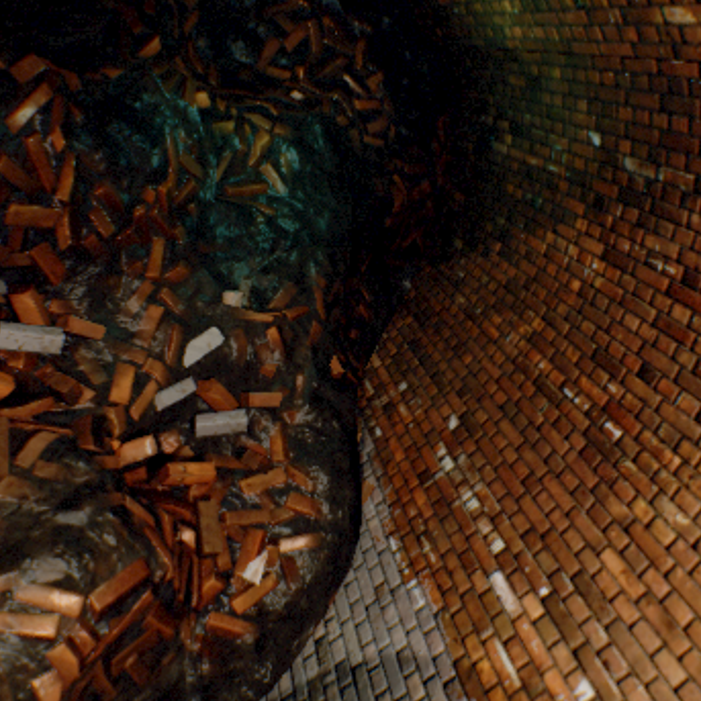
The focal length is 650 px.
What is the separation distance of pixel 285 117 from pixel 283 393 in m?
2.29

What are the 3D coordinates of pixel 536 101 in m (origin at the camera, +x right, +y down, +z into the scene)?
(1.35, -1.82, 4.62)

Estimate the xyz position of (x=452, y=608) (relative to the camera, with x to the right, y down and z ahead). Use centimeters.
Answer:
(57, 141, 367)

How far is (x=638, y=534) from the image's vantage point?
3.22 meters

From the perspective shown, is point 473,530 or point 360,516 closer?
point 473,530

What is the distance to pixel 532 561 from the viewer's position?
3569mm

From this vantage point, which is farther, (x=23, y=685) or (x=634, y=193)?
(x=634, y=193)

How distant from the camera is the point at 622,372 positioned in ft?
12.1

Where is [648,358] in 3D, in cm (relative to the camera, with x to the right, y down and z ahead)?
(164, 4, 354)

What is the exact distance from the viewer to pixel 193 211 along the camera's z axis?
435 centimetres

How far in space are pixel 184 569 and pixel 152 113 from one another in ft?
8.91

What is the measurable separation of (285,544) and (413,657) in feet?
3.36

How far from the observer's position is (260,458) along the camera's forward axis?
416cm

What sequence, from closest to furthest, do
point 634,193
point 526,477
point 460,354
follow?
point 634,193 → point 526,477 → point 460,354

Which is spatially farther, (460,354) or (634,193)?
(460,354)

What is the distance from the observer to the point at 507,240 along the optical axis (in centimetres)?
516

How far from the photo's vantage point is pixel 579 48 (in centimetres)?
363

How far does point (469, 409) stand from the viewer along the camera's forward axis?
470 centimetres

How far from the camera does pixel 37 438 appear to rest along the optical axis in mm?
3360

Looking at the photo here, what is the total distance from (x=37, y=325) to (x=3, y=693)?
1751 millimetres

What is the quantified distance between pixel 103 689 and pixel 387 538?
1.81 meters

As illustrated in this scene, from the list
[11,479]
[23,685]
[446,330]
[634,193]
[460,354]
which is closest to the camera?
[23,685]

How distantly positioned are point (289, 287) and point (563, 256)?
1946 mm
